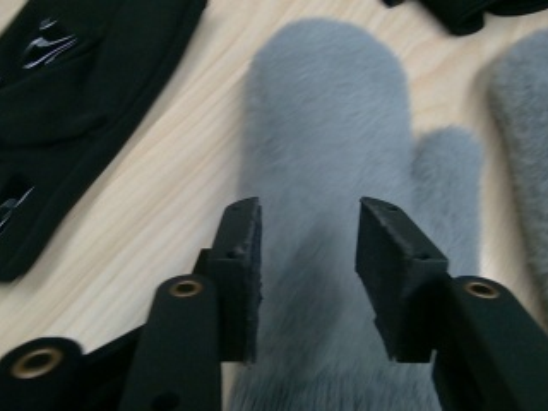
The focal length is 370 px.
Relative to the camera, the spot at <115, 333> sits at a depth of 148 mm.
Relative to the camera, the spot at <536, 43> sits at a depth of 184 mm.
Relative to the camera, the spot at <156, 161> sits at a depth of 181 mm.
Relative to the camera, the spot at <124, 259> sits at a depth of 160 mm.
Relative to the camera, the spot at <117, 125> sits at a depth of 182 mm.
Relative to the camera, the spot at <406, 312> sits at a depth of 75 mm.
